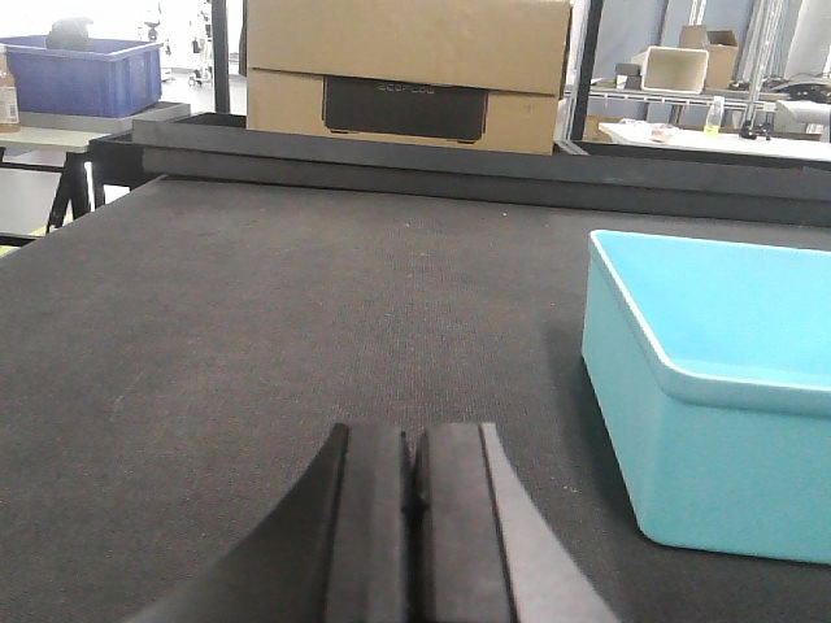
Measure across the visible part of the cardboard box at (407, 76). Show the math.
Physical span ≈ 46.5 cm
Opposite edges: (249, 76), (562, 76)
Span in the image = 562 − 249 = 313 px
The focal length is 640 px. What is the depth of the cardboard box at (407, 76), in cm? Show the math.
Distance from the camera = focal length × physical span / span in the image = 640 × 46.5 / 313 = 95.1 cm
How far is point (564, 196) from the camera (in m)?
0.989
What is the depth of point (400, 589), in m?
0.071
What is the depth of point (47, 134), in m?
1.383
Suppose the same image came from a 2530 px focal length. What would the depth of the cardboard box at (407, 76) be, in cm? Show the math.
Distance from the camera = focal length × physical span / span in the image = 2530 × 46.5 / 313 = 375.9 cm
